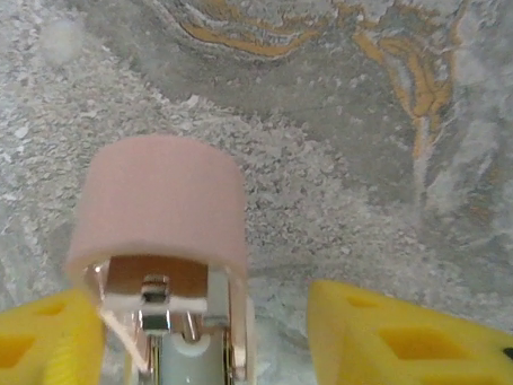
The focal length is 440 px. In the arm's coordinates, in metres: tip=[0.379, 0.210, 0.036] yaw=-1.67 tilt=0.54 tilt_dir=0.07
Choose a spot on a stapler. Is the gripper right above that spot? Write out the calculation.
Stapler: at (161, 206)
Going straight down, the gripper lands at: (206, 305)
Error right in the image ≈ 0.000 m
Error up in the image ≈ 0.024 m
Image right, in the arm's axes = (cos(yaw), sin(yaw)) = (cos(-1.67), sin(-1.67)) = (-0.099, -0.995)
Image up, in the arm's axes = (-sin(yaw), cos(yaw)) = (0.995, -0.099)
Move = error right * image right + error up * image up = 0.000 * (-0.099, -0.995) + 0.024 * (0.995, -0.099) = (0.024, -0.002) m
New position = tip + move = (0.379, 0.210) + (0.024, -0.002) = (0.403, 0.208) m
Length of the move = sqrt(0.024^2 + (-0.002)^2) = 0.024 m
Lined up (within 0.02 m)? 0.024 >= 0.02, so no
